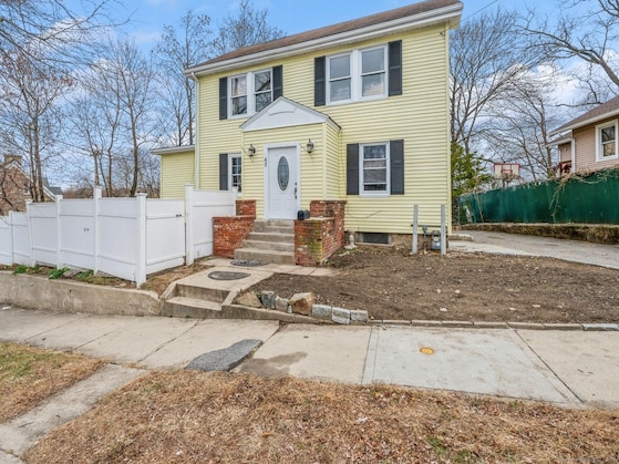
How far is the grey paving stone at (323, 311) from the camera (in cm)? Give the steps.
Opposite edges: (311, 310), (331, 313)
True size: about 27.8 cm
Size in the image = sqrt((331 - 311)^2 + (313 - 310)^2) = 20 px
Focal length: about 340 px
Depth = focal length * true size / size in the image = 340 * 27.8 / 20 = 472.6 cm
